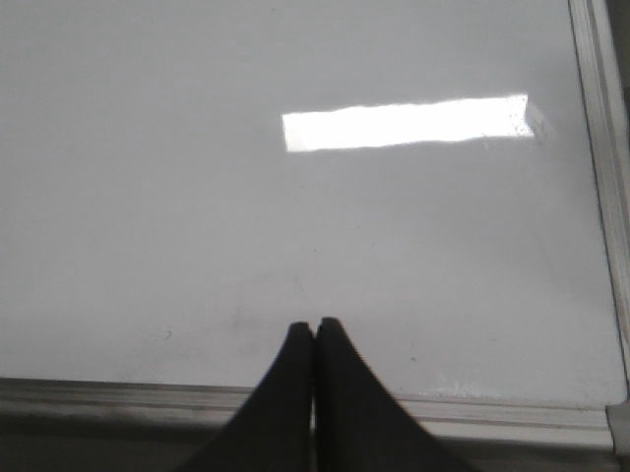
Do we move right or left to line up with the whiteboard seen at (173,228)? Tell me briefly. In this image, the whiteboard seen at (173,228) sits on the gripper's left.
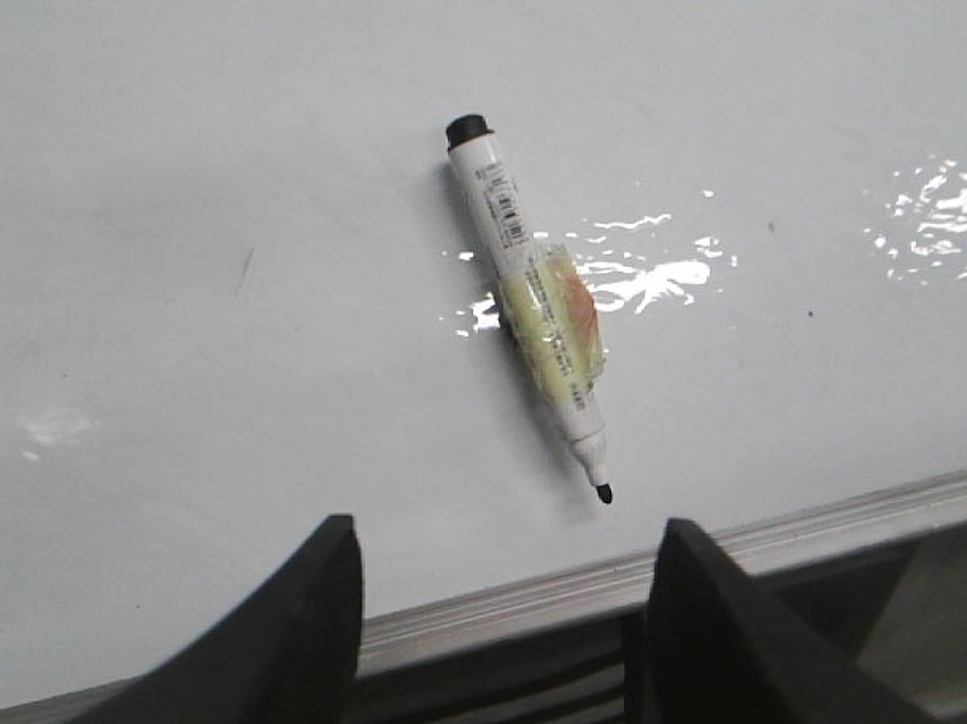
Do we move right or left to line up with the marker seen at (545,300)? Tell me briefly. In this image, the marker seen at (545,300) sits on the gripper's right.
